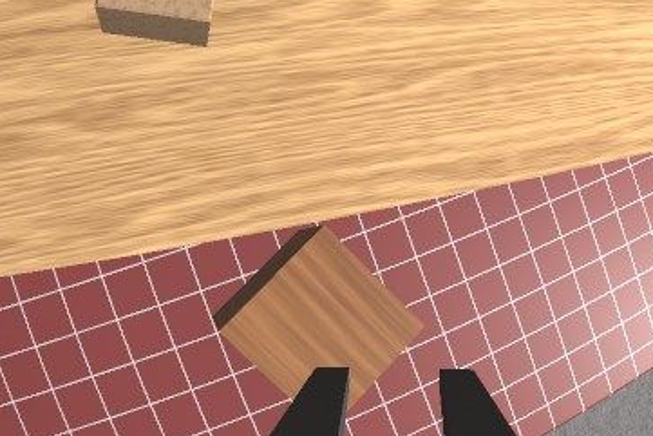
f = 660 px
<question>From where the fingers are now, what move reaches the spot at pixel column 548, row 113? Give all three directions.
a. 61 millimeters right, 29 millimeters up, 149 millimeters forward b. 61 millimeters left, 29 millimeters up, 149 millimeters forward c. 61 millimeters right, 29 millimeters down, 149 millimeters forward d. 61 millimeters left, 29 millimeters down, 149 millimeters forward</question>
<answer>a</answer>
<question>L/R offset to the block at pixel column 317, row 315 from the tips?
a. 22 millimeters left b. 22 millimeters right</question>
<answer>a</answer>
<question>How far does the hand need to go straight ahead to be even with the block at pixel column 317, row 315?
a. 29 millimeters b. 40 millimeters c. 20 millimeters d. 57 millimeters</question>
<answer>d</answer>
